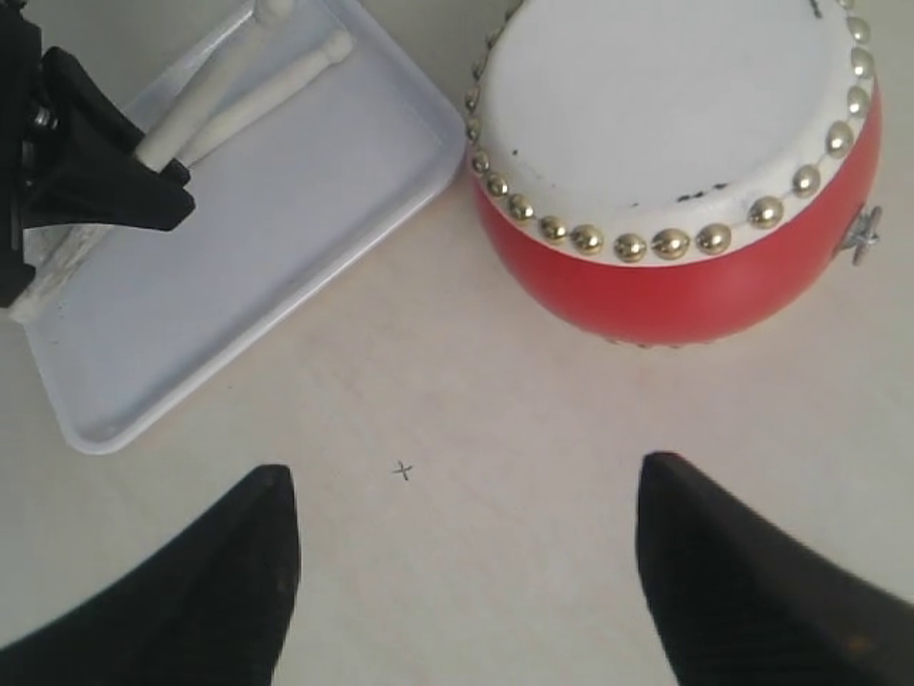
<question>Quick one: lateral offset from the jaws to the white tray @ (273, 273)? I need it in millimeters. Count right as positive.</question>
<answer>-92</answer>
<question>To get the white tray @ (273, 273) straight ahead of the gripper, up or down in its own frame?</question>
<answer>down</answer>
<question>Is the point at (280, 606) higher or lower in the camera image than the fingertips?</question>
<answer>lower</answer>
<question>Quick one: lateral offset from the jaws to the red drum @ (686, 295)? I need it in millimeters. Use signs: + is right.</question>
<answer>71</answer>
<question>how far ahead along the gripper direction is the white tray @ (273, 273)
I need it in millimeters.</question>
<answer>249</answer>
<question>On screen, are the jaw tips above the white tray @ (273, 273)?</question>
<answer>no</answer>
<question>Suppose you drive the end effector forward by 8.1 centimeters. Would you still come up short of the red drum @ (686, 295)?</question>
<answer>yes</answer>
